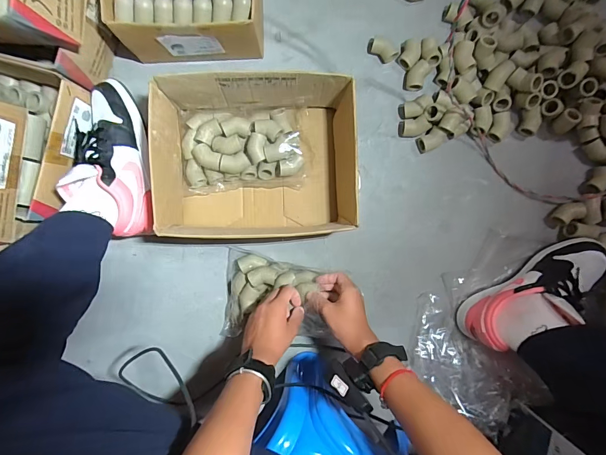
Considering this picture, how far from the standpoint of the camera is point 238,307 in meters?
0.589

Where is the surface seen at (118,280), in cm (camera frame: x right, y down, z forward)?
(-33.2, 9.5, 63.0)

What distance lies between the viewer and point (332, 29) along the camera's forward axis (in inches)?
24.38

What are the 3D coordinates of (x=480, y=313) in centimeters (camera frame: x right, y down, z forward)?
(27.9, 13.5, 54.8)

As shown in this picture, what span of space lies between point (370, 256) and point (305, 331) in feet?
0.582

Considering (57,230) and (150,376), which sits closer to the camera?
(57,230)

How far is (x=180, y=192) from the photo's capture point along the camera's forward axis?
587 mm

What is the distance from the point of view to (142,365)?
0.621 metres

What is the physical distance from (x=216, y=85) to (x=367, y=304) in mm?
436

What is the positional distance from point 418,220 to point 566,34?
37.3 centimetres

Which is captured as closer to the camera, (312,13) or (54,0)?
(54,0)

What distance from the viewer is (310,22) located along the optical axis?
623 mm

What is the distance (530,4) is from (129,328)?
0.891m

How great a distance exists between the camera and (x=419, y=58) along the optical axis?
1.961ft

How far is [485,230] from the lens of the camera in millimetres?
603

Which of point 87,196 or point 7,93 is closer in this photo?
point 87,196

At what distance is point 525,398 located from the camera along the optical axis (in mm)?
534

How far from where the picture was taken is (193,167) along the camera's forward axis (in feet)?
1.914

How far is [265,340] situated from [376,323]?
0.225 metres

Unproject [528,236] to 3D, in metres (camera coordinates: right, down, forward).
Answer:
(0.391, 0.016, 0.607)

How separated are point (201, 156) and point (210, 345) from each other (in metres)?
0.333
